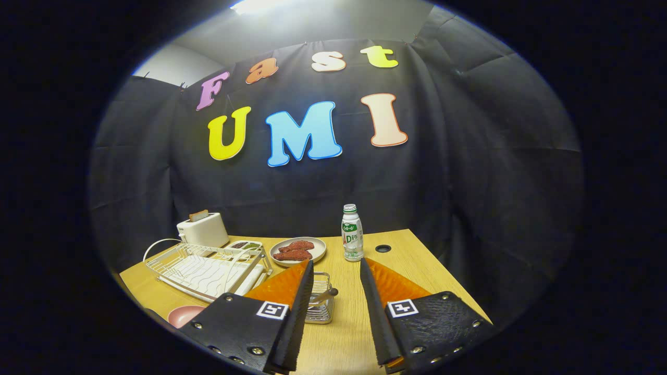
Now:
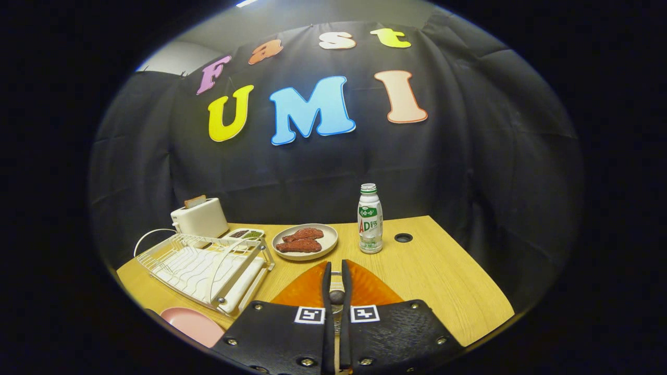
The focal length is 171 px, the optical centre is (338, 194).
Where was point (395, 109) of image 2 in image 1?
[378, 133]
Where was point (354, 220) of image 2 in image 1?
[339, 234]
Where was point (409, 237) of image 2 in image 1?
[388, 248]
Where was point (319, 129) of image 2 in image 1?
[310, 154]
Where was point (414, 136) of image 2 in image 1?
[395, 158]
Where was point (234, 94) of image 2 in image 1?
[233, 114]
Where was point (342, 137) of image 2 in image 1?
[330, 161]
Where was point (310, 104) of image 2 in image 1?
[302, 129]
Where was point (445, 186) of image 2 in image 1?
[424, 202]
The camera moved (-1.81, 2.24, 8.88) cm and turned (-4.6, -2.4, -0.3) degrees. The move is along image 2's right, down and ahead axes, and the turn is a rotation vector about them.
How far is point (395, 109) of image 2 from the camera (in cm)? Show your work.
Match in image 1: (378, 133)
Lens distortion: too large to triangulate
Depth by eye ≈ 55.2 cm
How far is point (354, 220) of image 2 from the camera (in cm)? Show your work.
Match in image 1: (339, 234)
Lens distortion: too large to triangulate
Depth by eye ≈ 66.9 cm
